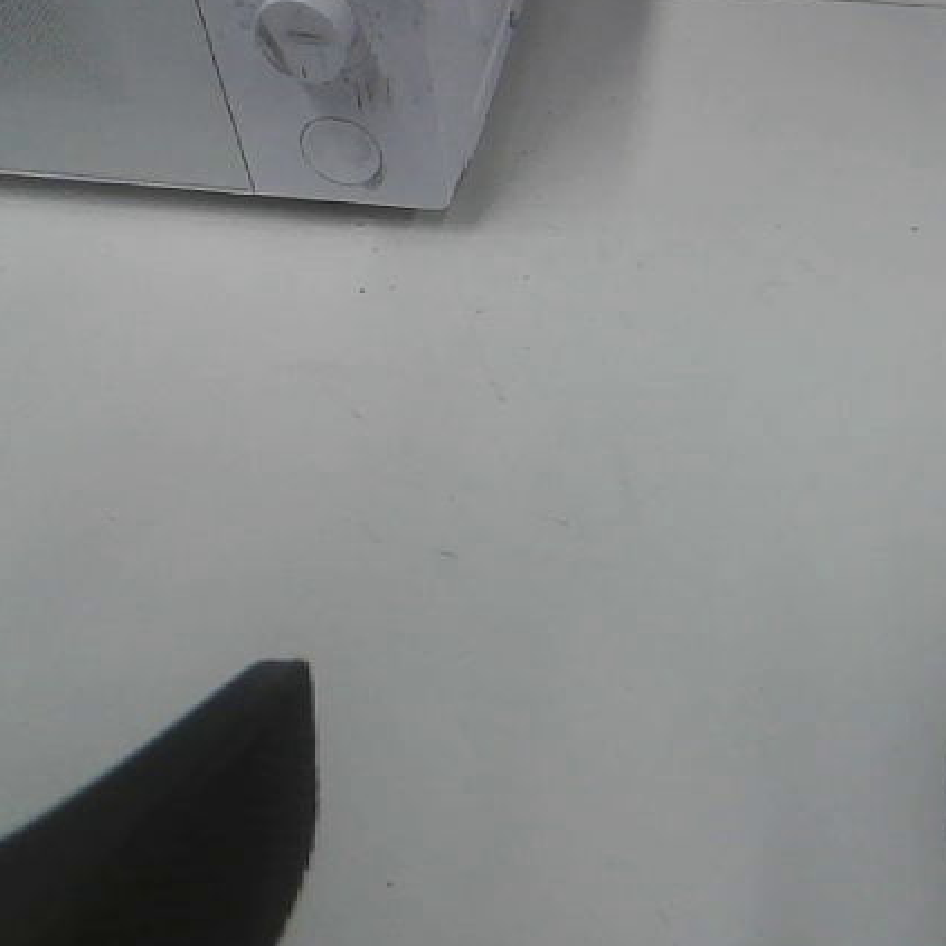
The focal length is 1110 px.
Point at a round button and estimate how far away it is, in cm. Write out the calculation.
Position in the image: (341, 153)
Edge pixels: (303, 152), (381, 152)
Apparent size = 381 − 303 = 78 px
Real size ≈ 3.6 cm
Depth = focal length × real size / apparent size = 1110 × 3.6 / 78 = 51.2 cm
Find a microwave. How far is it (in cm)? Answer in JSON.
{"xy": [258, 74], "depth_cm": 47.5}
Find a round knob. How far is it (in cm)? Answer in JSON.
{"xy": [307, 25], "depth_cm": 43.7}
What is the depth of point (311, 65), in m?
0.451
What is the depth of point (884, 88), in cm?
63.0
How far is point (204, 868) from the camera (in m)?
0.091
